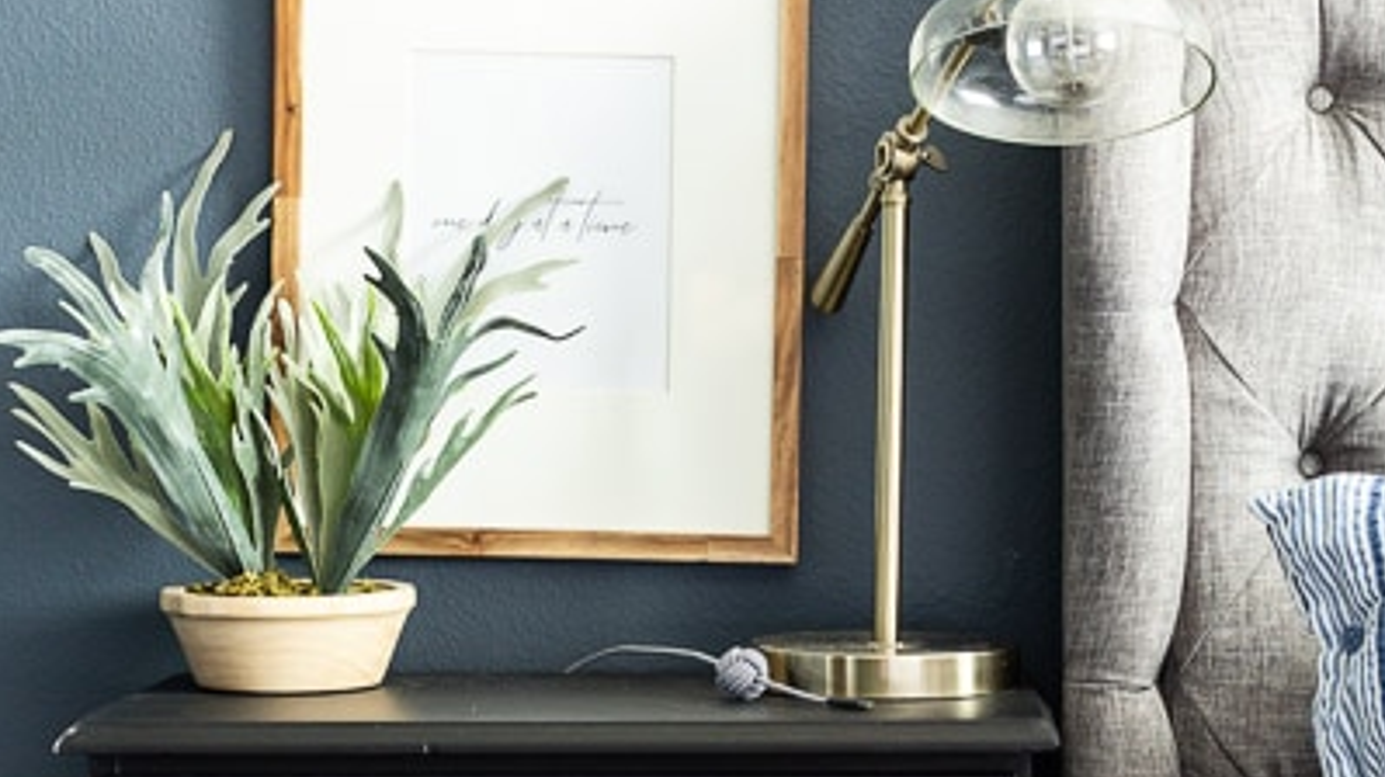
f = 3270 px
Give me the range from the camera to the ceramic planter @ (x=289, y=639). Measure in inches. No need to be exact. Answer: approx. 86 in
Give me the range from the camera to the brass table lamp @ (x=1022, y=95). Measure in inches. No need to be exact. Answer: approx. 80 in
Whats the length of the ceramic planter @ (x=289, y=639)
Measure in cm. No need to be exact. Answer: approx. 15 cm
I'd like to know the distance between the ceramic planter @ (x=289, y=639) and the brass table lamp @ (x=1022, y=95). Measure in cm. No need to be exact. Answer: approx. 61 cm
